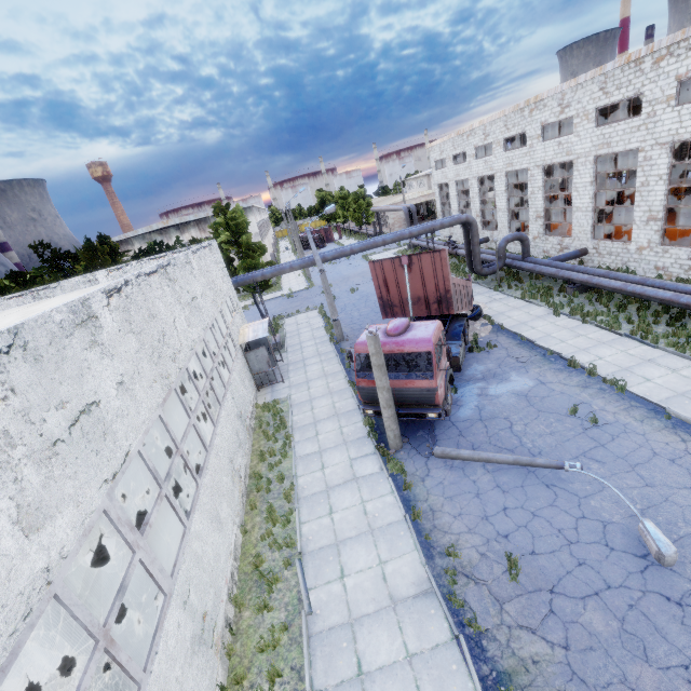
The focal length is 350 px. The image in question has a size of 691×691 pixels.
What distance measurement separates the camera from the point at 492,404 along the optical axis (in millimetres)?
13227

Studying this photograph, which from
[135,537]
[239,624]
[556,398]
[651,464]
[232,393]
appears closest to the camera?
[135,537]

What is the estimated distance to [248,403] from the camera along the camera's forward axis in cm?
1631

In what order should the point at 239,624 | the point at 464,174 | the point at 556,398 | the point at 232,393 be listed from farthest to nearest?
the point at 464,174, the point at 232,393, the point at 556,398, the point at 239,624

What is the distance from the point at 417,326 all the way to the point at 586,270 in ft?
47.5

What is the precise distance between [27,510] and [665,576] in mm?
11105

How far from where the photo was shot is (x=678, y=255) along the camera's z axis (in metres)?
18.2

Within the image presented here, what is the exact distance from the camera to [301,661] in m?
7.27

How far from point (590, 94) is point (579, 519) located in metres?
24.0

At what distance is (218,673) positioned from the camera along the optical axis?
7.07 m

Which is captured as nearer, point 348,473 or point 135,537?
point 135,537

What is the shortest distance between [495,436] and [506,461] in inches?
55.2

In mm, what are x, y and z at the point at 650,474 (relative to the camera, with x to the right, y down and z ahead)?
(8049, 3405, 9117)

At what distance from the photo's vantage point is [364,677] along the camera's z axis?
22.2 feet

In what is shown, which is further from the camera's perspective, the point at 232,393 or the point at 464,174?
the point at 464,174

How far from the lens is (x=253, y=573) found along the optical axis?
933 centimetres

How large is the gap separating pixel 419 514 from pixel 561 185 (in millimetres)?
51716

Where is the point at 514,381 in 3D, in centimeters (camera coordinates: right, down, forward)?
(693, 148, 1418)

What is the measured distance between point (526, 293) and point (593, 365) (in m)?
10.1

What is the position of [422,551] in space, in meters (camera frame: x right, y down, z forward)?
(1.96, 5.21, 8.76)

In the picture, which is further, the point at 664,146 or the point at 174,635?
the point at 664,146

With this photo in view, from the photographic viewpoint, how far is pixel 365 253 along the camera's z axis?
51094 millimetres

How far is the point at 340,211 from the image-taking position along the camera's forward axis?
2842 inches
